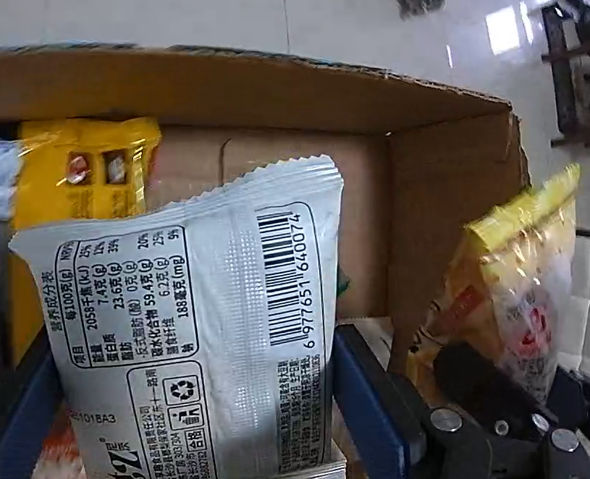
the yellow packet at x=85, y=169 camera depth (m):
0.182
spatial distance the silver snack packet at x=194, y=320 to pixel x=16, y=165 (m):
0.131
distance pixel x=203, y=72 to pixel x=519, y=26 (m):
1.826
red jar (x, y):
not visible
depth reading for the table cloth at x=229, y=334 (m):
no table cloth in this image
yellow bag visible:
true
